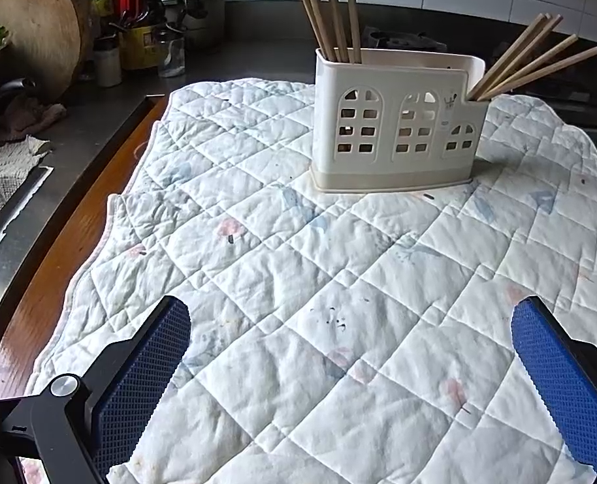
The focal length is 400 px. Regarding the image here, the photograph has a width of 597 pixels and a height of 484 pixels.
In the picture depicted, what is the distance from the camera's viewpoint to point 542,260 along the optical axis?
13.36 inches

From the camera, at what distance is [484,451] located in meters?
0.208

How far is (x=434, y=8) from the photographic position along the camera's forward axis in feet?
3.521

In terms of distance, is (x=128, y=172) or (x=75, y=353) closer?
(x=75, y=353)

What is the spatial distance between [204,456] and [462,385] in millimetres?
173

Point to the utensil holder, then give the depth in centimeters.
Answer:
[394,121], 37.9 centimeters

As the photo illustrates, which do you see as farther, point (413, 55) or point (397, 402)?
point (413, 55)

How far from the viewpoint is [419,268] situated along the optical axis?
0.337 metres

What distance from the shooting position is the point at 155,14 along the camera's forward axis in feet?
2.500

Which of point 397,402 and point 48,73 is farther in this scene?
point 48,73

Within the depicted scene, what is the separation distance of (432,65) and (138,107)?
0.535m

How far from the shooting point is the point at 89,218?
406mm

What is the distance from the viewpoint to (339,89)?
1.161 feet

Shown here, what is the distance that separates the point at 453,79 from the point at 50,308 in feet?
1.438

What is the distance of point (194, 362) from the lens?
0.268 m

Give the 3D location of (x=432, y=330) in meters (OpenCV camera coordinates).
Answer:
(0.099, 0.069, 0.287)

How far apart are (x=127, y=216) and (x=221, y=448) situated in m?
0.251

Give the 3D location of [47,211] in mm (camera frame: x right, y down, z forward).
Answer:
(-313, -26, 428)

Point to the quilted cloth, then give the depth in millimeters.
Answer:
(347, 320), 297 millimeters
